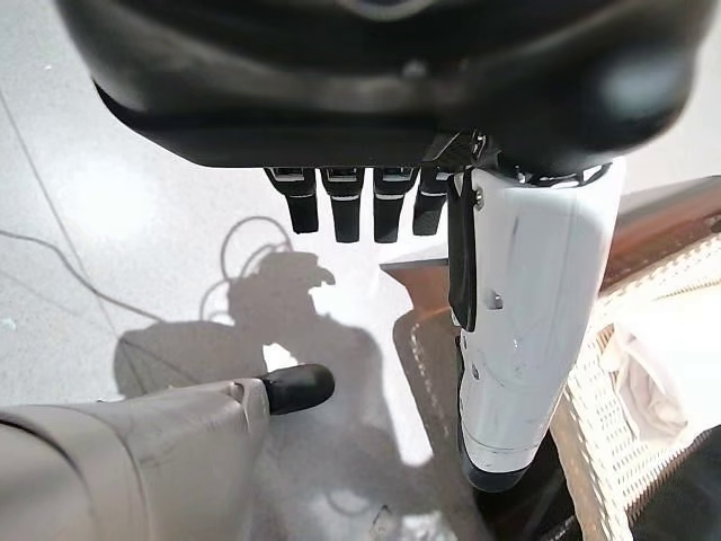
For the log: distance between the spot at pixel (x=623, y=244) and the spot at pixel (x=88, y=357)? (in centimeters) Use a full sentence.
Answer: The direct distance between the spot at pixel (x=623, y=244) and the spot at pixel (x=88, y=357) works out to 66.2 cm.
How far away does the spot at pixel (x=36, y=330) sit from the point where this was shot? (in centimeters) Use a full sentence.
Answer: The depth of the spot at pixel (x=36, y=330) is 50.6 cm.
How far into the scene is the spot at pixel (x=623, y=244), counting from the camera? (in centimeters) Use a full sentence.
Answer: The estimated depth of the spot at pixel (x=623, y=244) from the camera is 32.7 cm.
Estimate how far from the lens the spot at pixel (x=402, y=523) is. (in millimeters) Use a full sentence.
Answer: The camera is separated from the spot at pixel (x=402, y=523) by 567 mm.
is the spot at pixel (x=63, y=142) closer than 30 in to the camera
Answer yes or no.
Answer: yes
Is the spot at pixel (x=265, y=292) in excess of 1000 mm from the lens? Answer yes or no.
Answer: no
